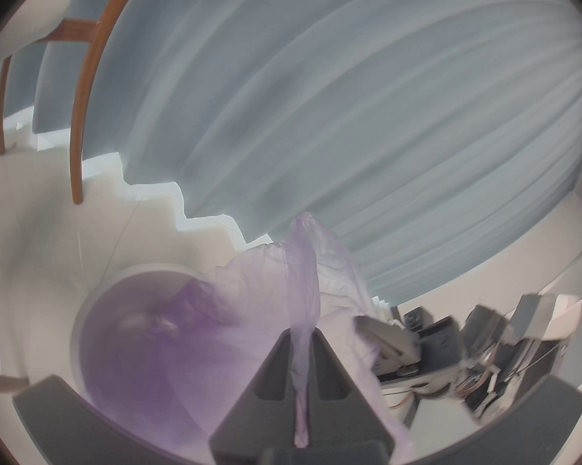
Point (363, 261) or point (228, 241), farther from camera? Point (363, 261).
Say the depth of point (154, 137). 315 mm.
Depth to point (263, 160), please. 434 mm.
